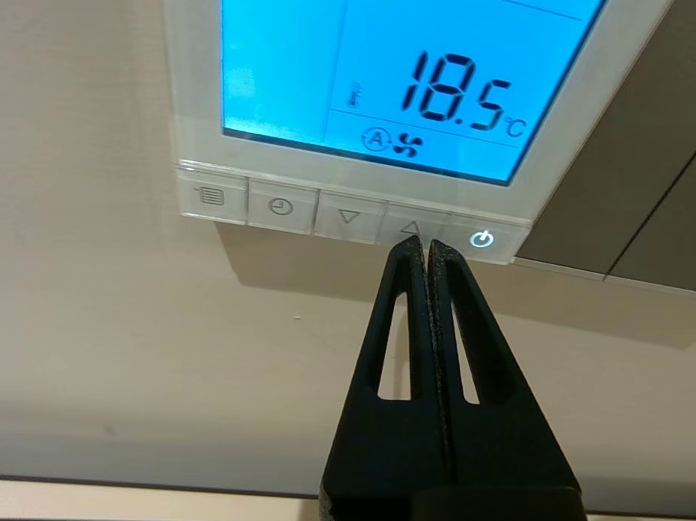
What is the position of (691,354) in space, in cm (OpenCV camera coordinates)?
(13.8, 3.8, 18.3)

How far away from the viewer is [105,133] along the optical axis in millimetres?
126

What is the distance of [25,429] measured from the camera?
24.8cm

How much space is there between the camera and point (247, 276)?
6.36 inches

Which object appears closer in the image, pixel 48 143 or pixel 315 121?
pixel 315 121

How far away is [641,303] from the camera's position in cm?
16.2

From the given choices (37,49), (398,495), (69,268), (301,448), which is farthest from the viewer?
(301,448)

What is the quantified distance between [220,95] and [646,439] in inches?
10.19

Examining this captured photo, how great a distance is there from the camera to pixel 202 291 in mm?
167

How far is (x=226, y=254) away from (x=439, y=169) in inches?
3.02

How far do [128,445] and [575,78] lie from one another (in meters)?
0.266

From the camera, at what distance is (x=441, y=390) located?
0.276 feet

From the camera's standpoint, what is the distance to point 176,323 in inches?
7.14

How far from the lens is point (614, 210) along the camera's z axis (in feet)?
0.377

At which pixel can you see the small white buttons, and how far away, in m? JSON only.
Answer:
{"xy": [349, 217], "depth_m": 0.118}

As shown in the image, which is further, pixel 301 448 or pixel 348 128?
pixel 301 448

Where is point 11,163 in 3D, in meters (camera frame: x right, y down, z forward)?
(-0.087, -0.025, 0.134)

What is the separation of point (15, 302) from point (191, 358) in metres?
0.062
